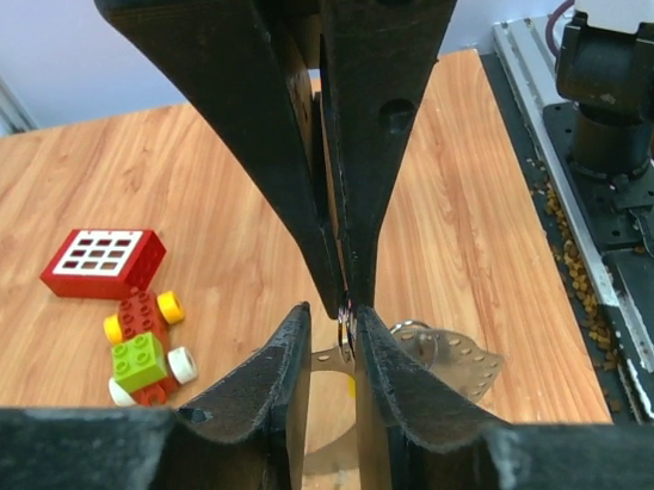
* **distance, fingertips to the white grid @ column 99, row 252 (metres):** 0.40
